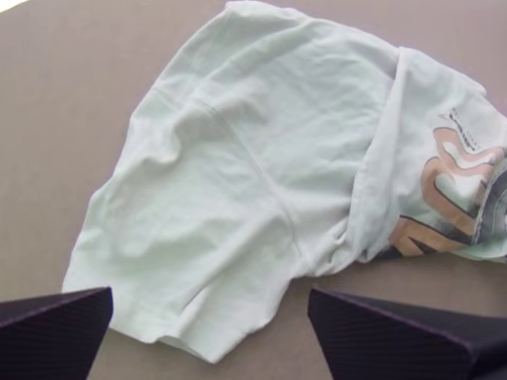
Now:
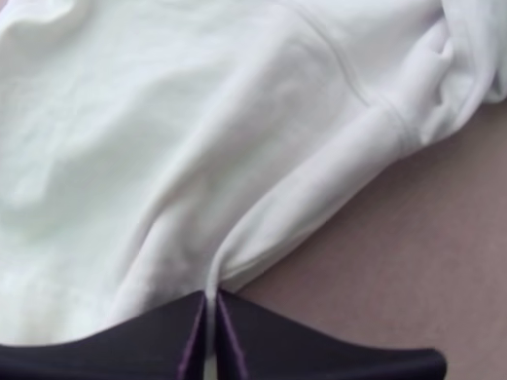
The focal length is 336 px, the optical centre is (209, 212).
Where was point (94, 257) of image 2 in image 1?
[157, 287]
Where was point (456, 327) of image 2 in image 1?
[316, 362]
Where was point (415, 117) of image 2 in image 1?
[315, 267]
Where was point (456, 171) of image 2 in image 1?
[331, 289]
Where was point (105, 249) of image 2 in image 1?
[164, 285]
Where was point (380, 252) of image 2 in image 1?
[283, 316]
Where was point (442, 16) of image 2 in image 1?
[348, 217]
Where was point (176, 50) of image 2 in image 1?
[221, 204]
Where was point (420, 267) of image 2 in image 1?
[301, 327]
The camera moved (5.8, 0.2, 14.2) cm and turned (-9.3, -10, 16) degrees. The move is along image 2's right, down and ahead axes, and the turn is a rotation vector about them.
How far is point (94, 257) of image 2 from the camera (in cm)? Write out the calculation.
In image 1: (157, 287)
Lens distortion: small
Without the rotation = (157, 287) rotated by (9.3, 10, -16) degrees = (230, 234)
Disparity in x = 230 - 94 = 136 px
Pixels from centre = 230 - 209 = 21 px
Depth = (focal length * move right - pixels from centre * move ahead) / disparity = (336 * 5.8 - 21 * 14.2) / 136 = (1948.8 - 298.2) / 136 = 1650.6 / 136 = 12.1 cm
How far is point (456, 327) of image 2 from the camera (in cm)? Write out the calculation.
In image 1: (316, 362)
Lens distortion: too large to triangulate
Depth ≈ 10.5 cm
